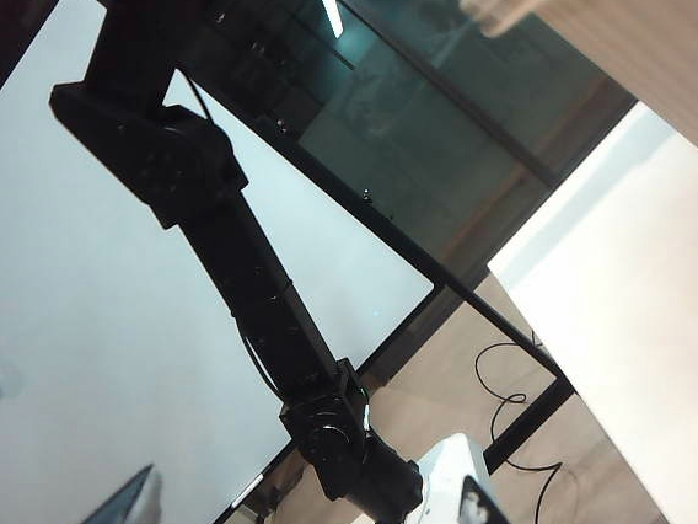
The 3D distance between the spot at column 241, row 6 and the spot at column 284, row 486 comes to 2.59 meters.
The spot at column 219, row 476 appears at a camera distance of 1.23 meters.
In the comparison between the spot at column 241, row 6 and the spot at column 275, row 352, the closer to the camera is the spot at column 275, row 352.
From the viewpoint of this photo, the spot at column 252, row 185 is 1.07 meters away.
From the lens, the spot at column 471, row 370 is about 2.27 meters away.
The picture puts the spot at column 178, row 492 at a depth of 1.24 meters.
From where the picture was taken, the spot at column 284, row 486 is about 3.22 meters away.
